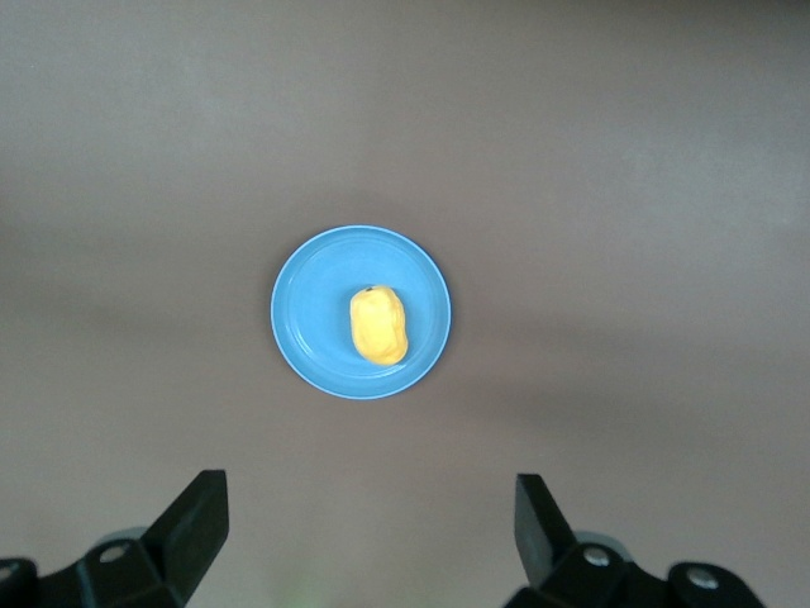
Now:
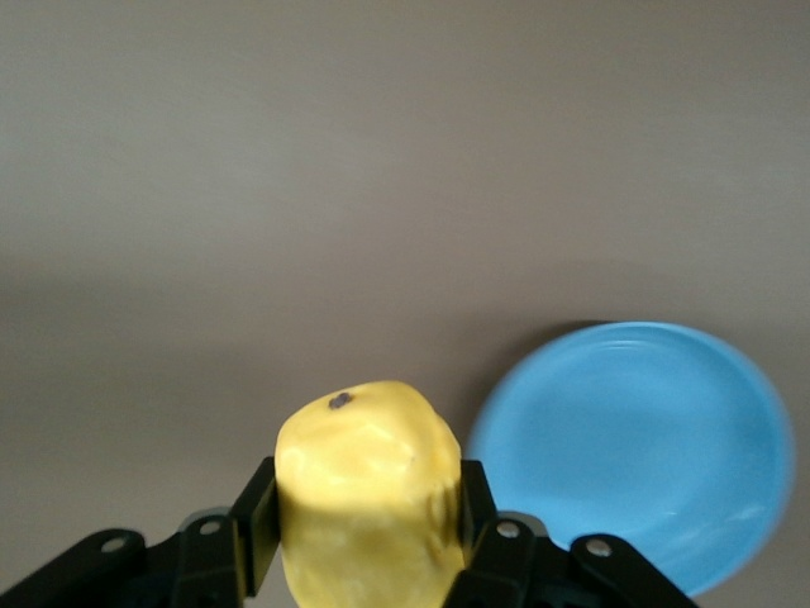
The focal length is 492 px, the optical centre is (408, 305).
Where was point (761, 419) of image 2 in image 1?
[439, 293]
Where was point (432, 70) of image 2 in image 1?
[260, 62]
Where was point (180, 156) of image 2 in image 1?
[98, 97]
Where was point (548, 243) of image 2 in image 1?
[326, 178]
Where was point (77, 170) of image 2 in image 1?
[27, 97]
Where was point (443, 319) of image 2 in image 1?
[261, 218]
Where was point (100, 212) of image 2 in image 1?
[42, 127]
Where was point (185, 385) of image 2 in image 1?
[96, 246]
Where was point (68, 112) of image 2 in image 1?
[21, 57]
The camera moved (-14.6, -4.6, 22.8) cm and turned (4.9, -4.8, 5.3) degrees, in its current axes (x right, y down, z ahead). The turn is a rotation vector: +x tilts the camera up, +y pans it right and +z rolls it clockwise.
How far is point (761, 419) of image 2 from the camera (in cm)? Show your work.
In image 1: (439, 293)
Lens distortion: small
Corrected for the turn = (439, 293) rotated by (-4.9, 4.8, -5.3) degrees = (481, 330)
Shift in x = 481 − 761 = -280 px
Pixels from centre = 481 − 408 = 73 px
Depth = (focal length × move right − pixels from centre × move ahead) ÷ shift = (492 × (-14.6) − 73 × 22.8) ÷ (-280) = (-7183.2 − 1664.4) ÷ (-280) = -8847.6 ÷ (-280) = 31.6 cm
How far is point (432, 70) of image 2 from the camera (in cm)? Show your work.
In image 1: (260, 62)
Lens distortion: small
Corrected for the turn = (260, 62) rotated by (-4.9, 4.8, -5.3) degrees = (290, 129)
Shift in x = 290 − 432 = -142 px
Pixels from centre = 290 − 408 = -118 px
Depth = (focal length × move right − pixels from centre × move ahead) ÷ shift = (492 × (-14.6) − (-118) × 22.8) ÷ (-142) = (-7183.2 − (-2690.4)) ÷ (-142) = -4492.8 ÷ (-142) = 31.6 cm
